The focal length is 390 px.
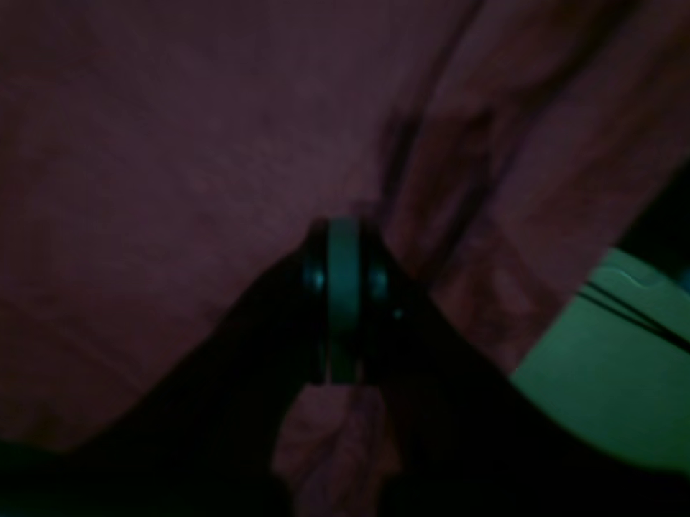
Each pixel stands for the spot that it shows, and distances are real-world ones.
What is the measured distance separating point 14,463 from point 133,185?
9.07 inches

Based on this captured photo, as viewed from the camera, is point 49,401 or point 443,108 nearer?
point 443,108

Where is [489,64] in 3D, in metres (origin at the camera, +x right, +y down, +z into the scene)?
(0.043, -0.059, 0.119)

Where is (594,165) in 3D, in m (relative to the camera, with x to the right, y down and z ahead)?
(0.085, -0.032, 0.134)

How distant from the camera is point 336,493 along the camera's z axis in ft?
0.820

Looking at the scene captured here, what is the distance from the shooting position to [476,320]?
0.549ft

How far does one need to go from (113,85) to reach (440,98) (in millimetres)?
104

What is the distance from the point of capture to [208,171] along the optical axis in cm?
13.8

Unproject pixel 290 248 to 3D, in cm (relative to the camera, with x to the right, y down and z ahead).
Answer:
(-2.2, -0.4, 15.4)

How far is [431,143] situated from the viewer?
0.132m

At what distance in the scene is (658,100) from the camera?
0.403ft

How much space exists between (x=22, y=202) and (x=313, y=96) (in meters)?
0.118

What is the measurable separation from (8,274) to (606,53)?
238mm

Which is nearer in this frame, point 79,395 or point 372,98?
point 372,98

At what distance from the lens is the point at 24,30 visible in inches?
4.56

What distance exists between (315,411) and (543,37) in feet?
0.620

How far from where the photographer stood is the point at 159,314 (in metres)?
0.171

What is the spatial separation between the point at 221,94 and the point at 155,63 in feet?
0.070

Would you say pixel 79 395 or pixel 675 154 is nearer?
pixel 675 154

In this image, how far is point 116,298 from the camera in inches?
6.63

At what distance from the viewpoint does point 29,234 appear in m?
0.153
